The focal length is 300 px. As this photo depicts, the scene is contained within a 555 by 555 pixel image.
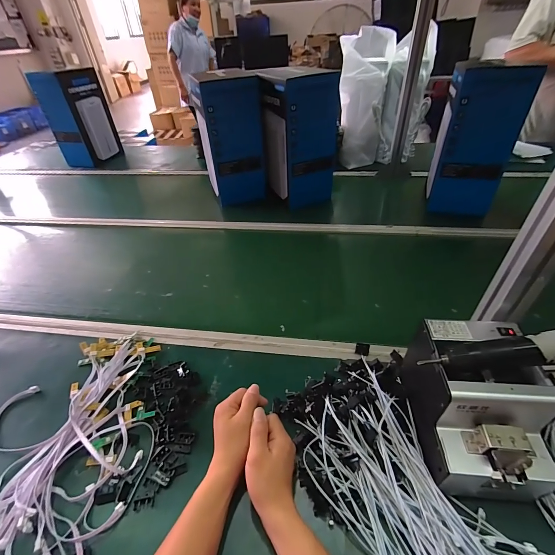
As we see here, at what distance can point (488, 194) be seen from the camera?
2.895 ft

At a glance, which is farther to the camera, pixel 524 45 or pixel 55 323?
pixel 524 45

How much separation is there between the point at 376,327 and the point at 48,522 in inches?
22.94

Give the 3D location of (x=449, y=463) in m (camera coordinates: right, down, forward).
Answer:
(0.200, 0.217, 0.341)

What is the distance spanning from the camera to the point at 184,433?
44.6cm

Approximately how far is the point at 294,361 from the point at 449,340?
25.7cm

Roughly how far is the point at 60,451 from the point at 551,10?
2021 mm

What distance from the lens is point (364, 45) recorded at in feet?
3.950

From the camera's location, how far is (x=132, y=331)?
2.029 ft

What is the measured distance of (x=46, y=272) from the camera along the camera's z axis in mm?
820

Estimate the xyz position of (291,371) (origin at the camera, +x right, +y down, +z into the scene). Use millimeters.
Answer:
(25, 167, 524)

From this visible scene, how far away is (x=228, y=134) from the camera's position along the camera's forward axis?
949mm

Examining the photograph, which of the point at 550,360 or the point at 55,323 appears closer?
the point at 550,360

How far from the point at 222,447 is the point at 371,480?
19.2 cm

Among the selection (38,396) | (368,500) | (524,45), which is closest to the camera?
(368,500)

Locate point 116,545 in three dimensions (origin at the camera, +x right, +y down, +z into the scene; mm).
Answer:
(-200, 334, 359)

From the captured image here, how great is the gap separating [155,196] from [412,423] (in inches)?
70.49

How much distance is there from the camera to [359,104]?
1.142 metres

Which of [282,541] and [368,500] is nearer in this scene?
[282,541]

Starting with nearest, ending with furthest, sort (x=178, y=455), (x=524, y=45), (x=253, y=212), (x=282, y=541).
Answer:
(x=282, y=541) → (x=178, y=455) → (x=253, y=212) → (x=524, y=45)

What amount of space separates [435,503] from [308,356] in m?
0.271

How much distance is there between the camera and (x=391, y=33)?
115.3 cm

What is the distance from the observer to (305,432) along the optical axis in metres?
0.428
